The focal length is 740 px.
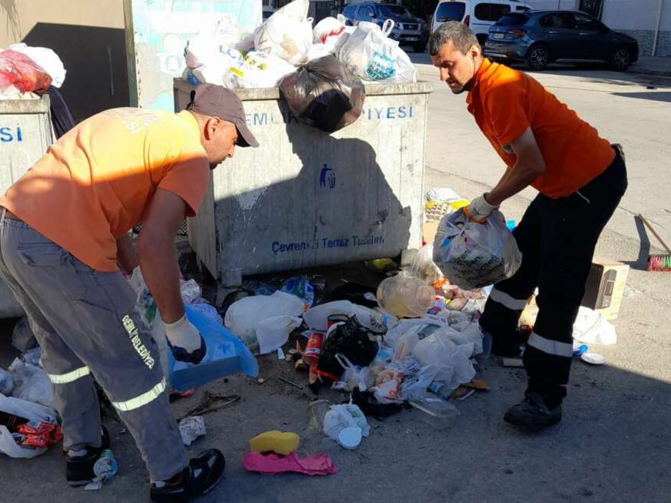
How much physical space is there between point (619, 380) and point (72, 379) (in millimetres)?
2710

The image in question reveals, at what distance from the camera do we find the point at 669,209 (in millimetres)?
6767

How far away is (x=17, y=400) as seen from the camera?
330cm

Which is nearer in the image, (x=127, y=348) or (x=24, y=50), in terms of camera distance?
(x=127, y=348)

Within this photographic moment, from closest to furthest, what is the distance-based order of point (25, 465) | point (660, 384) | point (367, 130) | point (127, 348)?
point (127, 348), point (25, 465), point (660, 384), point (367, 130)

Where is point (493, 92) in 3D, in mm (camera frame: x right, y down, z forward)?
(696, -699, 3255)

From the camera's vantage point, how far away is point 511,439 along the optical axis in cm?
334

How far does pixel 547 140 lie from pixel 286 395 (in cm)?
174

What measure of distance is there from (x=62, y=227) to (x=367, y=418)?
1711 millimetres

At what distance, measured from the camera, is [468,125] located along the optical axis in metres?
11.2

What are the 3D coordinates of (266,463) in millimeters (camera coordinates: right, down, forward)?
(-287, 876, 3059)

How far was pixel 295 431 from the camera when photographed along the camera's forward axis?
3360 millimetres

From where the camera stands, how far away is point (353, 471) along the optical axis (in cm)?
307

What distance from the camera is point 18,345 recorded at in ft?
13.0

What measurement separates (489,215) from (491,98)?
25.8 inches

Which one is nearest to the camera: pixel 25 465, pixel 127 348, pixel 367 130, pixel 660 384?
pixel 127 348

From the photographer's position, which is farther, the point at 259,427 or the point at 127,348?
the point at 259,427

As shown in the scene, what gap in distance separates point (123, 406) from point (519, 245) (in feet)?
7.22

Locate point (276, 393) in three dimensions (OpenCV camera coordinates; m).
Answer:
(-0.29, 0.71, 3.69)

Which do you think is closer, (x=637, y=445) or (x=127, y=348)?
(x=127, y=348)

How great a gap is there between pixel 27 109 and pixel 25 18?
350 centimetres

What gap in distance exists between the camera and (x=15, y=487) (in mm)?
2942

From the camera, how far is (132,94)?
6.48m
